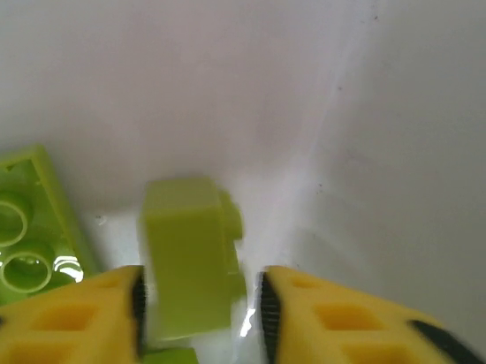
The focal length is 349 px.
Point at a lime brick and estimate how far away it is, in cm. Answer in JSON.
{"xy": [185, 249], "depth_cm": 8.0}
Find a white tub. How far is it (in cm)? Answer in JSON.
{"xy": [185, 46], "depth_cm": 9.5}
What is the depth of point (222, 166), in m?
0.110
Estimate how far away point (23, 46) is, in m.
0.086
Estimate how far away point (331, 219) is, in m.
0.115
